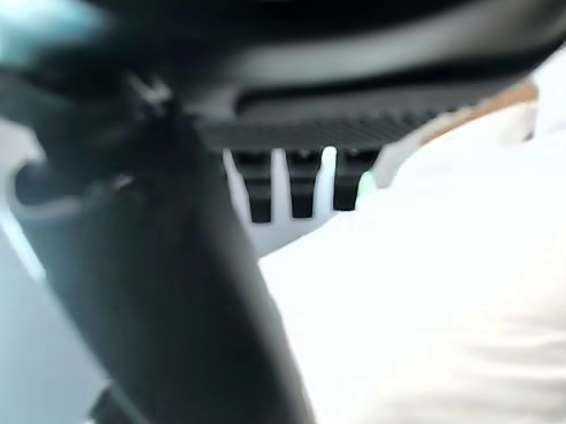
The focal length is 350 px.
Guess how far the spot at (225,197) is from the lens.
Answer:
approx. 7.5 centimetres
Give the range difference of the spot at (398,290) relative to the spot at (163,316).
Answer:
approx. 36.7 centimetres
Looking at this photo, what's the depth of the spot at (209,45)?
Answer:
approx. 5.7 centimetres
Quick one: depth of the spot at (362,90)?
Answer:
approx. 6.1 centimetres
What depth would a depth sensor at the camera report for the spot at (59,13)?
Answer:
approx. 5.6 centimetres
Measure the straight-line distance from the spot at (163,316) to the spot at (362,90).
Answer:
approx. 5.9 centimetres
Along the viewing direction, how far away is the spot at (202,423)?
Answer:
approx. 8.4 centimetres
